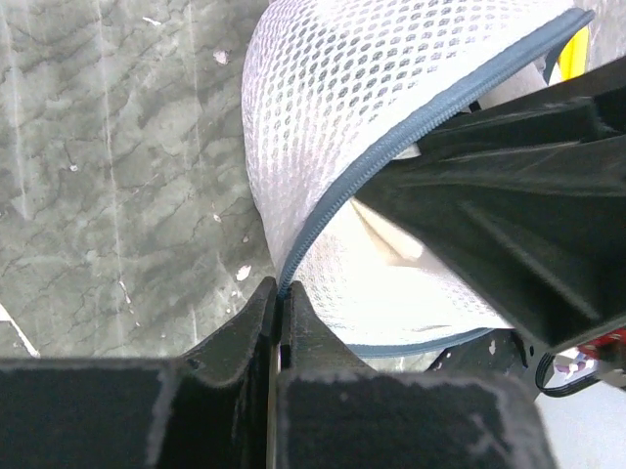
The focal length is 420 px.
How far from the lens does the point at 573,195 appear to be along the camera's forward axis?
0.10m

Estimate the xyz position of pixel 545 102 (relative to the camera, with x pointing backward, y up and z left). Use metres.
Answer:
(-0.116, 0.036, -0.063)

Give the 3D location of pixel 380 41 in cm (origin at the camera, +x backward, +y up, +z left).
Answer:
(-11.5, 5.2, -1.8)

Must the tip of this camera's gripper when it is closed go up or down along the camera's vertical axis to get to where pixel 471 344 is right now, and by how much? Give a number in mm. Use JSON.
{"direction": "down", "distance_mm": 63}

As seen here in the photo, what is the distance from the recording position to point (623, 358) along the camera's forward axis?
11.4 cm

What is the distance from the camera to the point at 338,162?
0.372 feet

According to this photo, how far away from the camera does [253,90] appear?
5.51 inches

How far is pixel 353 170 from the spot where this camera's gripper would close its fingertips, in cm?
5.6

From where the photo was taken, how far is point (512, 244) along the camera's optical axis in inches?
4.79

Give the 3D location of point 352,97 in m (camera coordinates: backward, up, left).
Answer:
(-0.116, 0.037, -0.011)

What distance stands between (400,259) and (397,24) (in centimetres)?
8.2

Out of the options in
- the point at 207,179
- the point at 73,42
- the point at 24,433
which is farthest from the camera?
the point at 207,179

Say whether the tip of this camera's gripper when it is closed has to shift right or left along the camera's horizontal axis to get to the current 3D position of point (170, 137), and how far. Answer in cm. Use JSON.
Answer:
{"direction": "left", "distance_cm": 4.7}

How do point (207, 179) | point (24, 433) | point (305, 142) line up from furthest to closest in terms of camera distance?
point (207, 179) > point (305, 142) > point (24, 433)

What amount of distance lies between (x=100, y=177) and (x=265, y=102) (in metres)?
0.07

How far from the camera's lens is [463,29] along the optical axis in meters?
0.10

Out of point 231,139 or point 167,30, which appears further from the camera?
point 231,139

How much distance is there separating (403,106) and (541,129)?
40mm

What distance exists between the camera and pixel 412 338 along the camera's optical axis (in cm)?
16.9

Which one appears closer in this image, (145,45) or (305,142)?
(305,142)

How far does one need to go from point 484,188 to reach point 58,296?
5.78 inches

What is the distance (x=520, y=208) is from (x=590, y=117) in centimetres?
2.8

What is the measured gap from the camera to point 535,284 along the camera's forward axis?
0.420 feet

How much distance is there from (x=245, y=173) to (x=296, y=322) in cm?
10.7

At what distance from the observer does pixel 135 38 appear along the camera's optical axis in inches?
6.19

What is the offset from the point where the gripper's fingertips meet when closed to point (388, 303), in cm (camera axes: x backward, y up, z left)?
(-1.0, -0.7, -3.8)

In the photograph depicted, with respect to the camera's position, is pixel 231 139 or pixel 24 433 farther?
pixel 231 139
